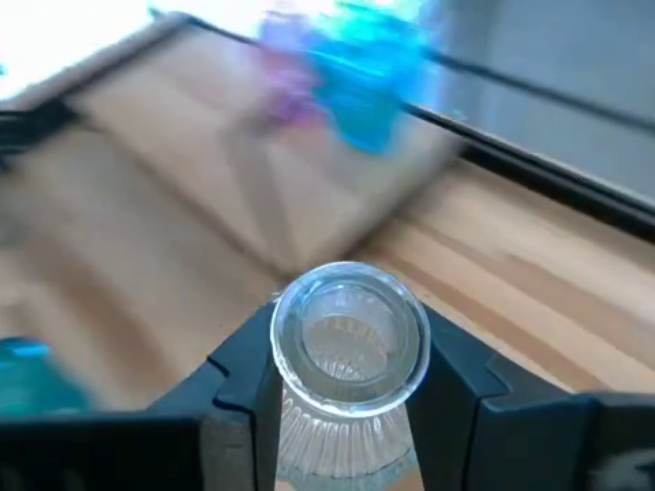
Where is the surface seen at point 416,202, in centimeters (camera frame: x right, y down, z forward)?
(8.1, -4.0, 41.5)

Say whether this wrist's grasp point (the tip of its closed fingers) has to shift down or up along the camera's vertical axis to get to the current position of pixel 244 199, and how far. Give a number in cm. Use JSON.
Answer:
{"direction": "up", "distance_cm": 5.8}

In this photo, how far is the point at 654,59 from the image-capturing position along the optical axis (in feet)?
6.288

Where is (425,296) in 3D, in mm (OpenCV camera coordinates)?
(76, 40, 354)

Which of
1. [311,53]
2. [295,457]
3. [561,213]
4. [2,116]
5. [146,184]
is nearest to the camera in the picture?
[295,457]

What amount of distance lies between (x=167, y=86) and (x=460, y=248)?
0.384 metres

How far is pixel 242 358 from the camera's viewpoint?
0.073 m

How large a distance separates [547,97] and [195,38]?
1694 mm

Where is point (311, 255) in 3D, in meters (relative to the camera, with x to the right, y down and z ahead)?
(-0.013, 0.008, 0.333)

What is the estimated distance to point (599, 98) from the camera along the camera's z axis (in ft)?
5.932

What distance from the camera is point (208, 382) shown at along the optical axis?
0.065 metres

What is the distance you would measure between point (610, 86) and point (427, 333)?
218.1 centimetres

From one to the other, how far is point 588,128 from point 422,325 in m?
1.941

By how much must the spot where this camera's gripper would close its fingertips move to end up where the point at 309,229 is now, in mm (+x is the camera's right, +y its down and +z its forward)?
(-18, -31, 241)

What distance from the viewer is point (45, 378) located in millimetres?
265

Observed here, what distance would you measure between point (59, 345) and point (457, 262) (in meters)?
0.345

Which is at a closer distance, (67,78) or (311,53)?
(311,53)

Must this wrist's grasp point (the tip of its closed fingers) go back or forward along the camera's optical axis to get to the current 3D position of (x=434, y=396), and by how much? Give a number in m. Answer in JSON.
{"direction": "back", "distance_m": 0.030}

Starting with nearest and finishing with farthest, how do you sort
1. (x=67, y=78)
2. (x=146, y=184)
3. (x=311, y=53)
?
(x=311, y=53) < (x=146, y=184) < (x=67, y=78)

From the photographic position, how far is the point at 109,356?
13.82 inches

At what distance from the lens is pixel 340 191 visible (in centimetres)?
37.2

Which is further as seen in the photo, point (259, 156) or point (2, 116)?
point (2, 116)

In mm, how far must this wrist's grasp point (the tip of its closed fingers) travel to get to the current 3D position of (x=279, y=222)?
256

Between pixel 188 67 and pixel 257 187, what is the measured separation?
25.1cm

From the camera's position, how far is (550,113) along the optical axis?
70.53 inches

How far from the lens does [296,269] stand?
0.328 metres

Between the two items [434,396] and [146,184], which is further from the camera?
[146,184]
